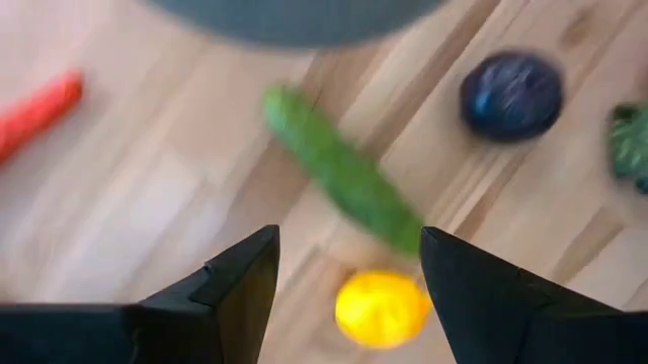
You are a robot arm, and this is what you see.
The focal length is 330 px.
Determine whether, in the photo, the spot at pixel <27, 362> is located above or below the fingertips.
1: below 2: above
1: below
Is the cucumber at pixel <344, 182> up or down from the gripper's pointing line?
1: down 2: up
1: down
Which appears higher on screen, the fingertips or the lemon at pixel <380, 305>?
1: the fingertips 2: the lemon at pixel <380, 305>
1: the fingertips
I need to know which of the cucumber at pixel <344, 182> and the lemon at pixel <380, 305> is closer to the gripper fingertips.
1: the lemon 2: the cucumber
2: the cucumber
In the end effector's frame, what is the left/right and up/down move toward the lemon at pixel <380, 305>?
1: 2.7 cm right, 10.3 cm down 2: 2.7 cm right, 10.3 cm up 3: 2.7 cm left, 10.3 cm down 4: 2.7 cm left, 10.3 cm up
1: 2.7 cm right, 10.3 cm down
